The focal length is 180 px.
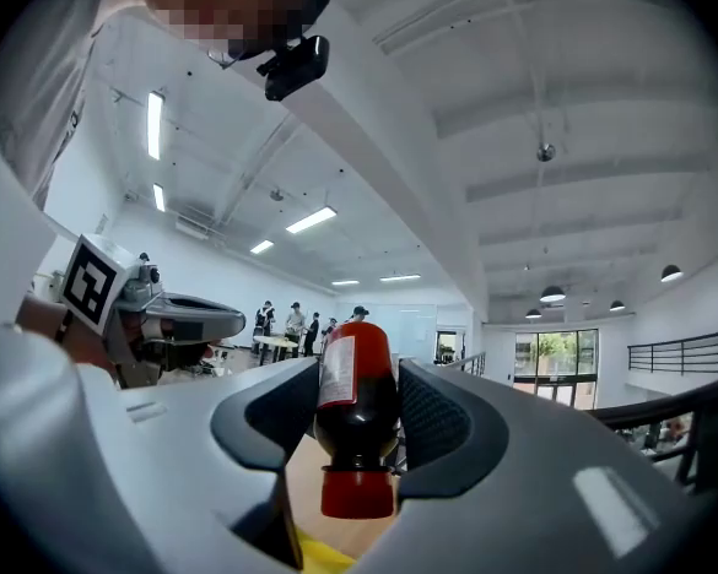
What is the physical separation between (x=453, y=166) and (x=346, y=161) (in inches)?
92.79

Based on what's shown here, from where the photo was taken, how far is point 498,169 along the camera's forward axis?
2.141m

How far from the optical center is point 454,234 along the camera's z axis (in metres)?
2.037

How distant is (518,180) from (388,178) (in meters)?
2.895

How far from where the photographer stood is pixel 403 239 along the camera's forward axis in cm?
470.8

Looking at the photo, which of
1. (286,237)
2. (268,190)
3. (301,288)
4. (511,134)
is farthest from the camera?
(301,288)

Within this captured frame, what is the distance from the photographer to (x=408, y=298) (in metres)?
5.924

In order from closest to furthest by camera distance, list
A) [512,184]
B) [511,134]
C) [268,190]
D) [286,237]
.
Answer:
1. [511,134]
2. [512,184]
3. [268,190]
4. [286,237]

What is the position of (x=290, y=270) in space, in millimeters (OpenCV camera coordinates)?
(-2504, -585, 6489)

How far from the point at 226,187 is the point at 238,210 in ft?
3.439

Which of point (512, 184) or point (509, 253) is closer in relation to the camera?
point (512, 184)

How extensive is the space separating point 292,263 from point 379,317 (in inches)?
144.85

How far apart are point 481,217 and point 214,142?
5.124 meters

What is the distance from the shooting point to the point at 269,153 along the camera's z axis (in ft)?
7.572

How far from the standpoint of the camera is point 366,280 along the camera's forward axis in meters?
6.753

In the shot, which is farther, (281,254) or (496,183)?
(281,254)

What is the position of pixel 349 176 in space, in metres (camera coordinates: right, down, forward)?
(-0.177, -1.957, 2.935)

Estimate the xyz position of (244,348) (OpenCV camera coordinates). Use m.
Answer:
(-3.749, 2.093, 5.461)

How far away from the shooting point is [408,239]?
15.234 feet

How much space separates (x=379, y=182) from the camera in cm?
108.2

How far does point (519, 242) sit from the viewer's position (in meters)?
3.519

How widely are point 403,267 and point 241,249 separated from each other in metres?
5.383

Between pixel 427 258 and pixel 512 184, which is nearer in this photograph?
pixel 512 184
